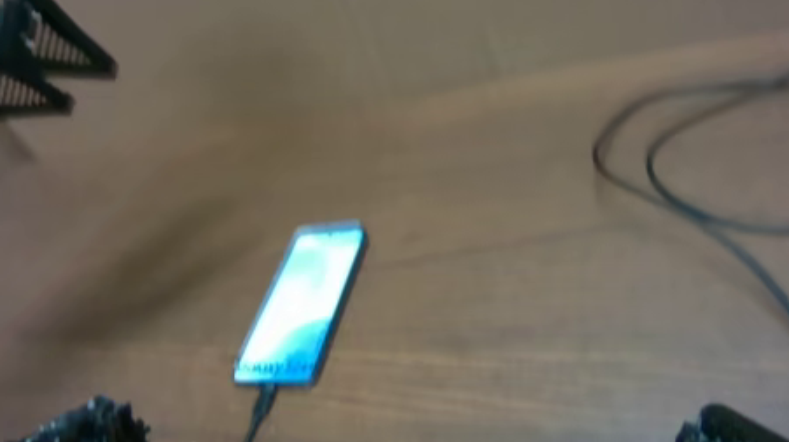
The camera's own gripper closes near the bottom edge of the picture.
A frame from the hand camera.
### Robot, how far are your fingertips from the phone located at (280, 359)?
About 36.1cm

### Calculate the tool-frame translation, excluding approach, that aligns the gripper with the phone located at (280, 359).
Left: 10.7cm, down: 20.3cm

